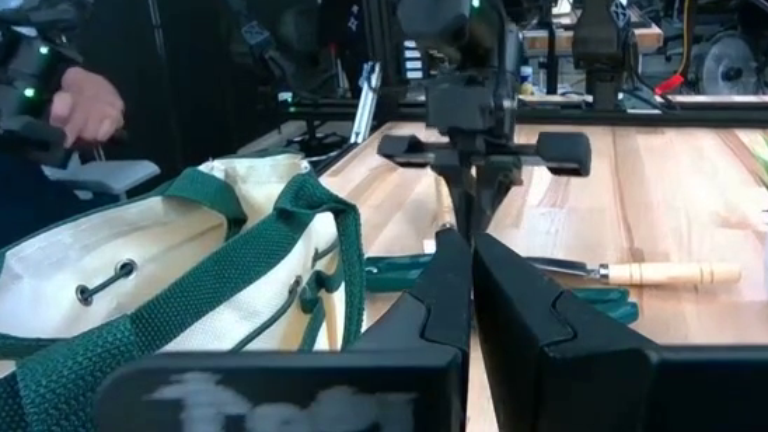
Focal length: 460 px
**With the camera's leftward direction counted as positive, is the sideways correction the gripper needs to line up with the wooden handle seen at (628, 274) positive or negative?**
negative

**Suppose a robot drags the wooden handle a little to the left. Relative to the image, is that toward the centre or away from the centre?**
toward the centre

